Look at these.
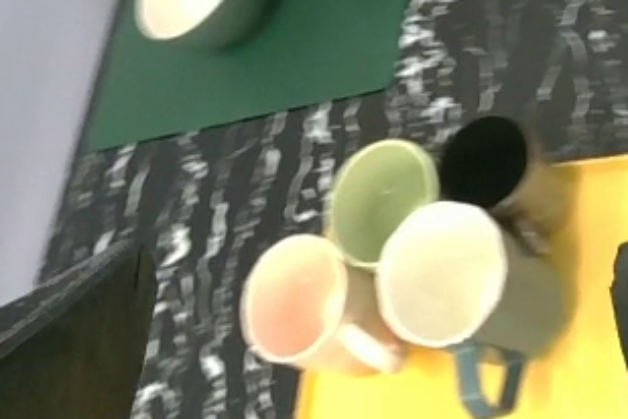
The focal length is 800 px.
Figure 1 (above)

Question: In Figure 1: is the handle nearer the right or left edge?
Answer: right

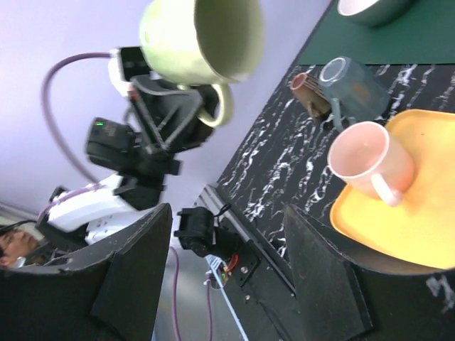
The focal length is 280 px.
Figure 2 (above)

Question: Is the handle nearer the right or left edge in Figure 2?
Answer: right

